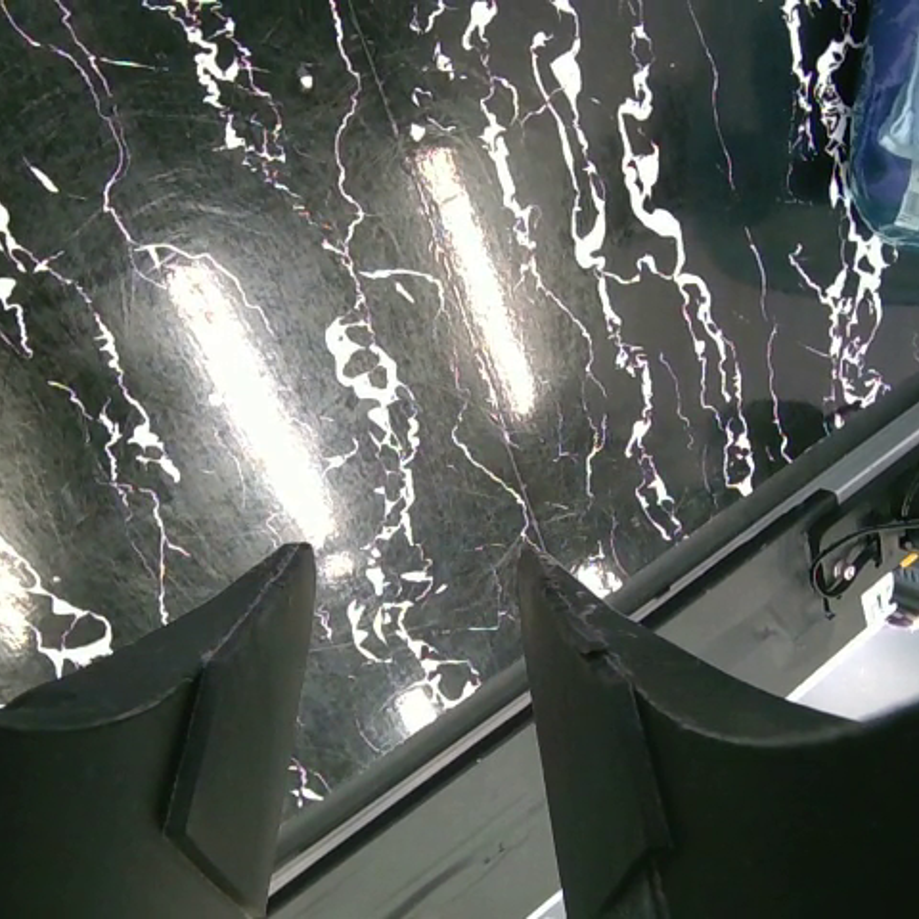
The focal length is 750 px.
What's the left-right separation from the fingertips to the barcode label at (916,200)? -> Best guess: 25.5 cm right.
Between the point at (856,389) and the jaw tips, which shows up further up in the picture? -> The point at (856,389) is further up in the picture.
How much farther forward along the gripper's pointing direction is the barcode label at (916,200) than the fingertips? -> Looks like 27.3 cm.
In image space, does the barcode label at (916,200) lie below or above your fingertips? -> The barcode label at (916,200) appears above the fingertips in the photo.
